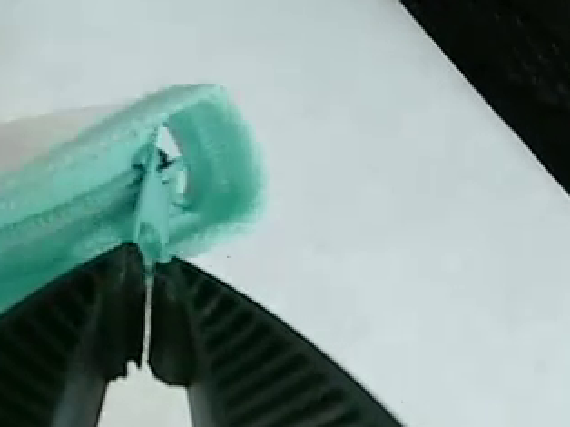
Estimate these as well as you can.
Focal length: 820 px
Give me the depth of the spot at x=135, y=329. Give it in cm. 13.0 centimeters or so.
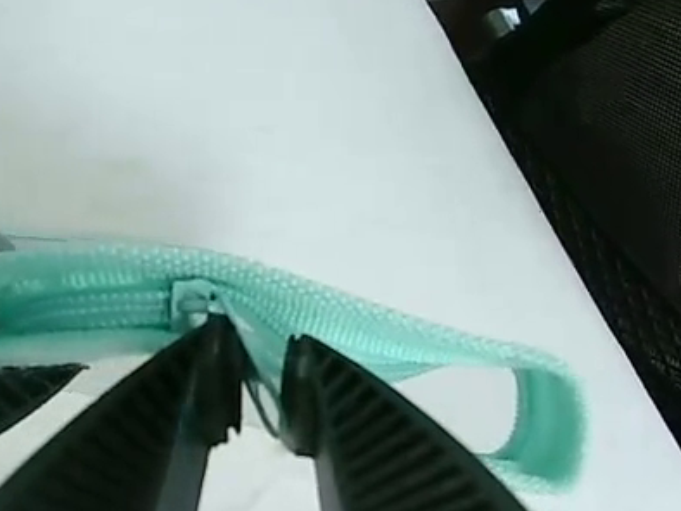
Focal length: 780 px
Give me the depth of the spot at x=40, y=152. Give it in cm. 28.3 centimeters or so.
